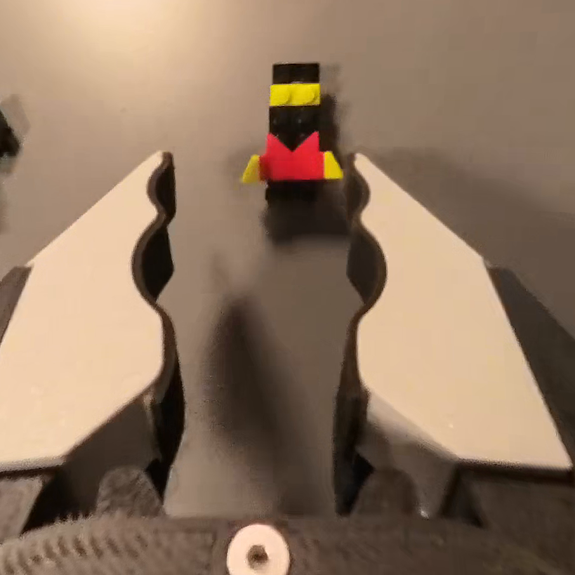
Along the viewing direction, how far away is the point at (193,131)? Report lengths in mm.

Depth: 171 mm.

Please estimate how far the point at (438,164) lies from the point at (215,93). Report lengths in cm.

About 8.1 cm apart.

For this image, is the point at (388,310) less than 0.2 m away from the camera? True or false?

True.

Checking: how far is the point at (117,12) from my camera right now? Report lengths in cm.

I'd say 18.1 cm.

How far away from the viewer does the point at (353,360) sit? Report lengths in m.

About 0.081 m.

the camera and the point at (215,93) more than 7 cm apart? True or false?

True.

